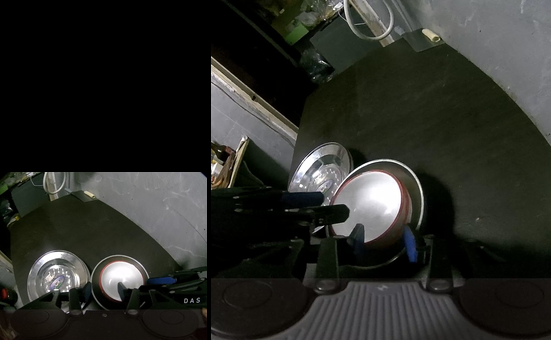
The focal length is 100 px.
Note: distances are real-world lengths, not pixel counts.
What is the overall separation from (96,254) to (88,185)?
416mm

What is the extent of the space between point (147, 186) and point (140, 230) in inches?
6.52

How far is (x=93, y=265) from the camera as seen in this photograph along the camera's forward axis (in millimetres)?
244

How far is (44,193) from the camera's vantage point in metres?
0.70

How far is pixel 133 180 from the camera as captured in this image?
0.23m

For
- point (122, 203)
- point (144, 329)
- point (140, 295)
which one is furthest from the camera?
point (122, 203)

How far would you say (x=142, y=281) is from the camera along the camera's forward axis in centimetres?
17.6

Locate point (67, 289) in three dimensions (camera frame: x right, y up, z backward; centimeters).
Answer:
(-8.5, -6.7, -20.1)

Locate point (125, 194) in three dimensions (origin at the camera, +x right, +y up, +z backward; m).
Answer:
(0.079, 0.244, -0.296)

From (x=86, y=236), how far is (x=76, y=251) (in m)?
0.06

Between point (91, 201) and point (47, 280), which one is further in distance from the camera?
point (91, 201)

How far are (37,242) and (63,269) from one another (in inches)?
6.31

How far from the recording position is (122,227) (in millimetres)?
324

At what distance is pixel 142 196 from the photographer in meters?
0.25

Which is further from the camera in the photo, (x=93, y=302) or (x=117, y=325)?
(x=93, y=302)

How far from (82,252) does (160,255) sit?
249 mm

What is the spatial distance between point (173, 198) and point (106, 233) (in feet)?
0.80

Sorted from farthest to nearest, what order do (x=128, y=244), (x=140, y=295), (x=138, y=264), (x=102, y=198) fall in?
(x=102, y=198) → (x=128, y=244) → (x=138, y=264) → (x=140, y=295)

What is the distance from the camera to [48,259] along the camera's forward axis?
0.694 feet

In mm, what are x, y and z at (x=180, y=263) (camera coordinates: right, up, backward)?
(274, -13, -272)

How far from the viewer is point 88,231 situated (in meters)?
0.30

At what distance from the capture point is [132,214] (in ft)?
1.10
